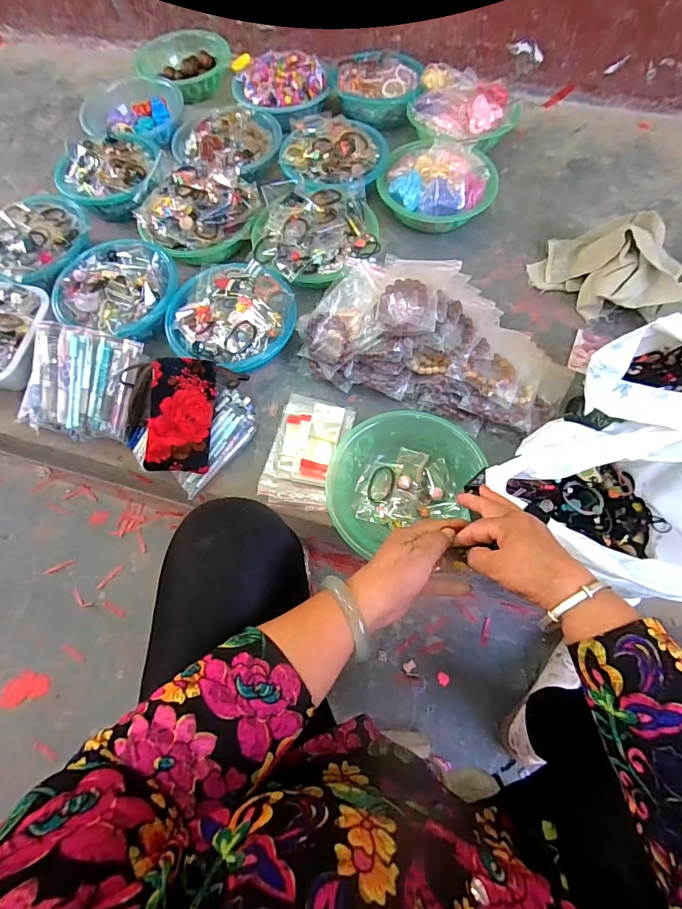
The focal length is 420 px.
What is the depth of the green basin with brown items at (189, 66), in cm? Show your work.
Endpoints: (133, 65), (230, 65)
True size ≈ 25.3 cm
Size in pixels = 230 - 133 = 97 px
Distance = focal length × true size / size in pixels = 420 × 25.3 / 97 = 109.5 cm
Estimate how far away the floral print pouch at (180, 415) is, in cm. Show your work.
Endpoints: (185, 359), (175, 471)
True size ≈ 17.6 cm
Size in pixels = √((185 - 175)² + (471 - 359)²) = 112 px
Distance = focal length × true size / size in pixels = 420 × 17.6 / 112 = 66.0 cm
